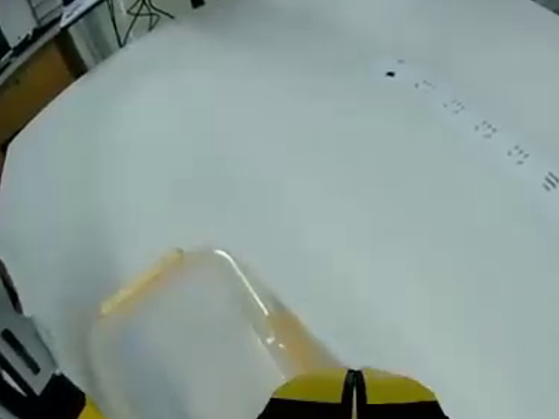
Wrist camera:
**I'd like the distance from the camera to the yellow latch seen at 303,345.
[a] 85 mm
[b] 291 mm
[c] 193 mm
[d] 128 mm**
c

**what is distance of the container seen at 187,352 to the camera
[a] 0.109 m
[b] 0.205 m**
b

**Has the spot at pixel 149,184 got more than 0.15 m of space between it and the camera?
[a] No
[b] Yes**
b

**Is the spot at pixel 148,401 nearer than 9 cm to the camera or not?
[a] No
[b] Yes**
a

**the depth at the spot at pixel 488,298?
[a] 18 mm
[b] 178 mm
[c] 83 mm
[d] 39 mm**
b

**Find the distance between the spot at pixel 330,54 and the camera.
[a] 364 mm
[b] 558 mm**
a

